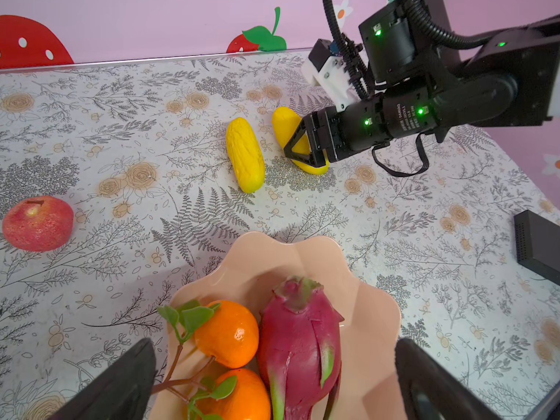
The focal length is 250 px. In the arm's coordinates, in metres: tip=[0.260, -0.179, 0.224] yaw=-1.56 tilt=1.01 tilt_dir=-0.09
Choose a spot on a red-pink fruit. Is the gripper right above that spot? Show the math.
Red-pink fruit: at (299, 354)
Where the gripper would land: (249, 359)
Gap right in the picture: about 0.041 m
Gap up in the picture: about 0.003 m
Picture right, in the arm's axes = (cos(yaw), sin(yaw)) = (cos(-1.56), sin(-1.56)) = (0.011, -1.000)
Picture up, in the arm's axes = (-sin(yaw), cos(yaw)) = (1.000, 0.011)
Move = gap right * picture right + gap up * picture up = 0.041 * (0.011, -1.000) + 0.003 * (1.000, 0.011) = (0.003, -0.041) m
Goal = tip + move = (0.260, -0.179) + (0.003, -0.041) = (0.263, -0.220) m
Distance to move = sqrt(0.003^2 + (-0.041)^2) = 0.041 m
Lined up (within 0.02 m)? 0.041 >= 0.02, so no
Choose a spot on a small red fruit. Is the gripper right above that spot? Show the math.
Small red fruit: at (36, 226)
Where the gripper would land: (249, 359)
Gap right in the picture: about -0.228 m
Gap up in the picture: about 0.114 m
Picture right, in the arm's axes = (cos(yaw), sin(yaw)) = (cos(-1.56), sin(-1.56)) = (0.011, -1.000)
Picture up, in the arm's axes = (-sin(yaw), cos(yaw)) = (1.000, 0.011)
Move = gap right * picture right + gap up * picture up = -0.228 * (0.011, -1.000) + 0.114 * (1.000, 0.011) = (0.111, 0.229) m
Goal = tip + move = (0.260, -0.179) + (0.111, 0.229) = (0.371, 0.050) m
Distance to move = sqrt(0.111^2 + 0.229^2) = 0.254 m
Lined up (within 0.02 m)? 0.254 >= 0.02, so no
